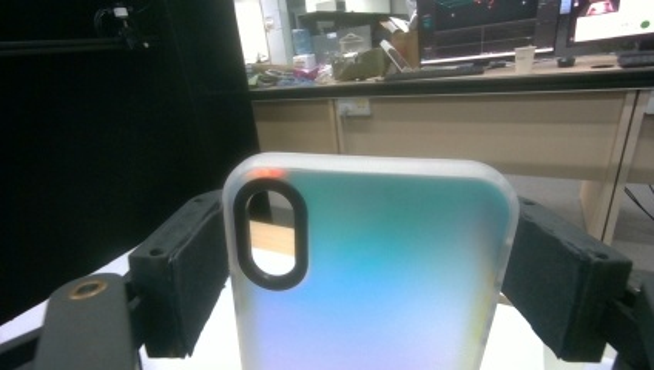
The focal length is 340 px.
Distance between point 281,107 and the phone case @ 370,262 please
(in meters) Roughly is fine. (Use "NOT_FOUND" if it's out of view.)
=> ~1.8m
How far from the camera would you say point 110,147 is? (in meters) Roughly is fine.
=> ~1.2m
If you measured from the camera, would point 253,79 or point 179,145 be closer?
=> point 179,145
